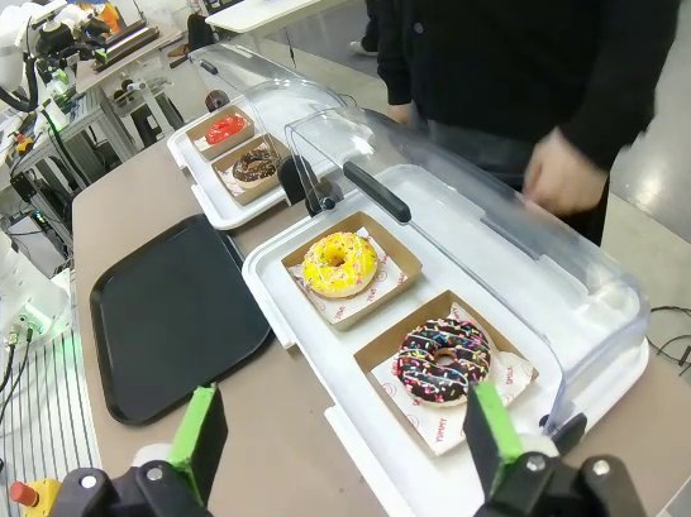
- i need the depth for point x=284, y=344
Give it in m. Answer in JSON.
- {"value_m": 0.503}
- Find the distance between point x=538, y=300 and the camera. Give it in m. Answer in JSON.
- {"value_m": 0.302}
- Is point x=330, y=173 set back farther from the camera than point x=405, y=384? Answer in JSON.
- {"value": true}
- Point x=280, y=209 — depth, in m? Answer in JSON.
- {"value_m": 0.724}
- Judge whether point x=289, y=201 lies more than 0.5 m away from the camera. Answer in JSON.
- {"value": true}
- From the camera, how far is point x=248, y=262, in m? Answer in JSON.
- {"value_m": 0.617}
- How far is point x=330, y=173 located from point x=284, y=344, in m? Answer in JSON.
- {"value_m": 0.244}
